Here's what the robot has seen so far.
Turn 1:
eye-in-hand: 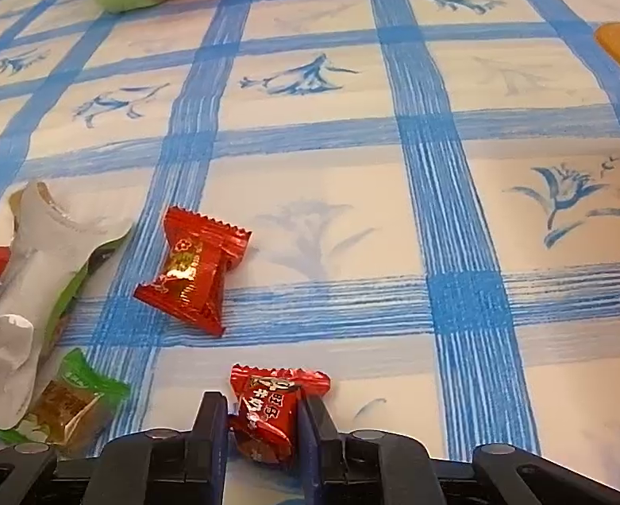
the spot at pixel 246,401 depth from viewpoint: 14 cm
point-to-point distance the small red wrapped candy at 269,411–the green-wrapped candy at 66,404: 7 cm
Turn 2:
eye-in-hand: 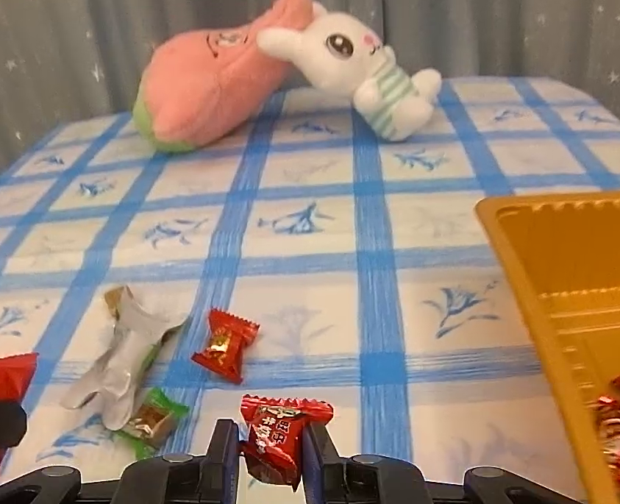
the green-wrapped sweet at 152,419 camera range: 29 cm
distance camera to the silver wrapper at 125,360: 32 cm
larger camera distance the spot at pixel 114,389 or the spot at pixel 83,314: The spot at pixel 83,314
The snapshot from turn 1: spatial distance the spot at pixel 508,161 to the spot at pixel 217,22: 26 cm
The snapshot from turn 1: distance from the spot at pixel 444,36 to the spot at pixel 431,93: 7 cm
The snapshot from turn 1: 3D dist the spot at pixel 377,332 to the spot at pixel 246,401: 7 cm
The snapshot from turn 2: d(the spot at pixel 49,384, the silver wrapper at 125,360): 7 cm
